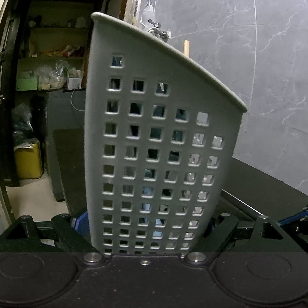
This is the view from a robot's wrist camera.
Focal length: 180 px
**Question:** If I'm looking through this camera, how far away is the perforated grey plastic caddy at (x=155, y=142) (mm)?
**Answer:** Depth: 82 mm.

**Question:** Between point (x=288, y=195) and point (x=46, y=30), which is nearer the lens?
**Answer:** Point (x=288, y=195) is nearer the lens.

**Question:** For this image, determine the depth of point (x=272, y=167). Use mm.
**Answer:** Estimated at 424 mm.

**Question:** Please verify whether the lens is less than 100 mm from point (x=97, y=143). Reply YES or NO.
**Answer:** YES

